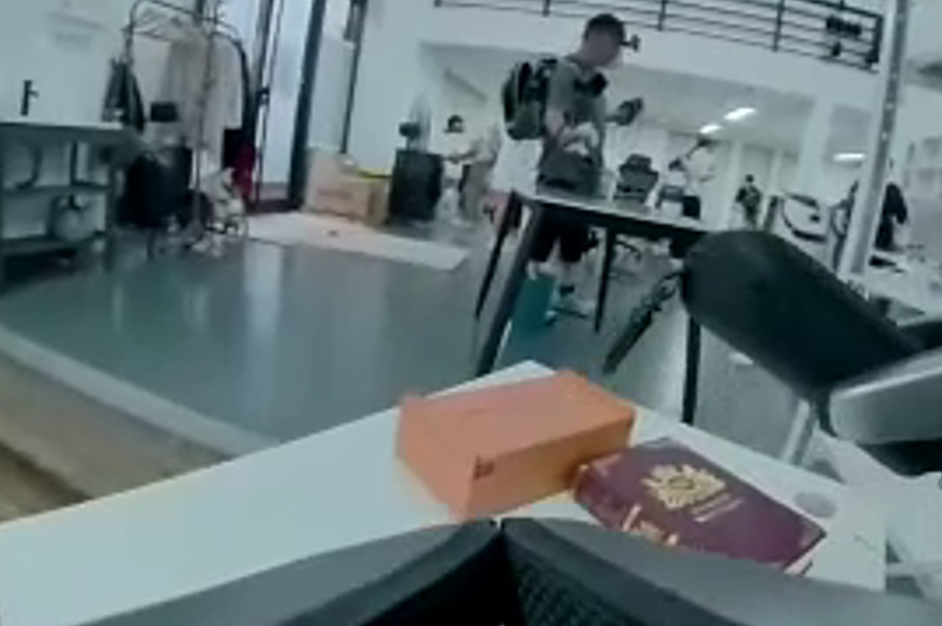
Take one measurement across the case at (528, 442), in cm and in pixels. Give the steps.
True span: about 25.6 cm
Edge pixels: (406, 465), (627, 425)
Span in pixels = sqrt((627 - 406)^2 + (465 - 425)^2) = 225 px
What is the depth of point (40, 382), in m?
1.512
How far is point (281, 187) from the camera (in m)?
4.917
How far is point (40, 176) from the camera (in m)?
2.171
